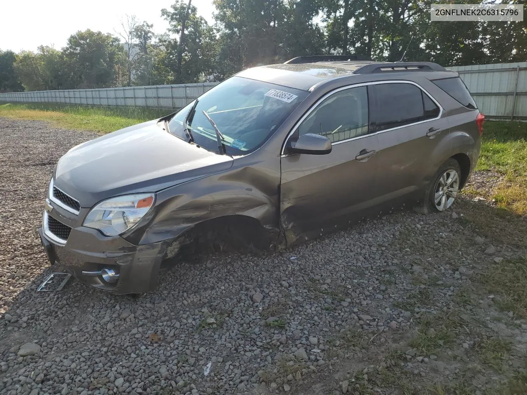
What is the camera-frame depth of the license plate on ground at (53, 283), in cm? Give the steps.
Opposite edges: (36, 290), (71, 275)
Physical span across the view ≈ 32.7 cm
Span in pixels = √((71 − 36)² + (290 − 275)²) = 38 px
Focal length ≈ 420 px
Depth = focal length × physical span ÷ span in pixels = 420 × 32.7 ÷ 38 = 361.4 cm
